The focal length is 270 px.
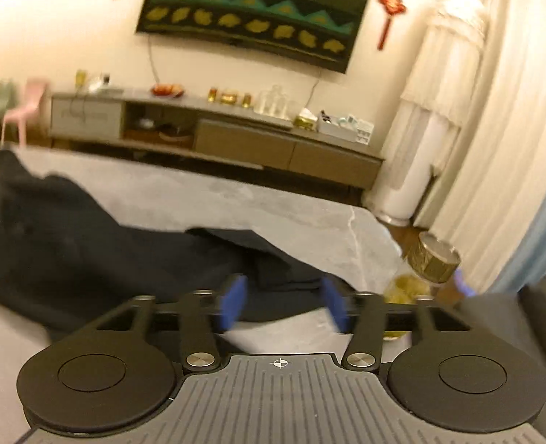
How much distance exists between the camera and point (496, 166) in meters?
1.37

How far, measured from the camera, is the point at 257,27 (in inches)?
56.46

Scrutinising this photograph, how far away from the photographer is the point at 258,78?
5.656 ft

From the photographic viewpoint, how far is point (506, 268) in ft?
4.04

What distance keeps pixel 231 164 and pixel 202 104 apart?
446mm

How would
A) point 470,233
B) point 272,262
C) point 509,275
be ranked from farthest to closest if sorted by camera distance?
point 470,233
point 509,275
point 272,262

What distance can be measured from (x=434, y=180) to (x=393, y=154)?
45.0 centimetres

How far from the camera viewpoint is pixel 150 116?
1.65 metres

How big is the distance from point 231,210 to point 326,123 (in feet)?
5.02

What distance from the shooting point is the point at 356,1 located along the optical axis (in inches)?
52.16

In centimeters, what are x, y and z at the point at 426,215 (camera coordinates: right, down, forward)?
(126.0, -5.7, 200.2)

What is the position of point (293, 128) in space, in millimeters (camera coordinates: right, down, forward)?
(129, -605, 1706)

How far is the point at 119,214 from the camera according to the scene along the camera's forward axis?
43.8cm

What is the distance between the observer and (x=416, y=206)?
78.55 inches

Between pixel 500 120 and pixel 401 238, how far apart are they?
1.17 meters

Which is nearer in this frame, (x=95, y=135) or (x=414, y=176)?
(x=95, y=135)

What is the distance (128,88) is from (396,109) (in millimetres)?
2069

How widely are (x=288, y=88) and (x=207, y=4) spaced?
2.769 feet

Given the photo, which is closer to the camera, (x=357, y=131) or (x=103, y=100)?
(x=103, y=100)

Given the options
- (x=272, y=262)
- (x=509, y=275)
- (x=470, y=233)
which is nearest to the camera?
(x=272, y=262)

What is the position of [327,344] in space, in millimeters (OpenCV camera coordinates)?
(68, 154, 317)

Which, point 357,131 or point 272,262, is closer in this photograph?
point 272,262

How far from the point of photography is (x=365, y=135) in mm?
1954
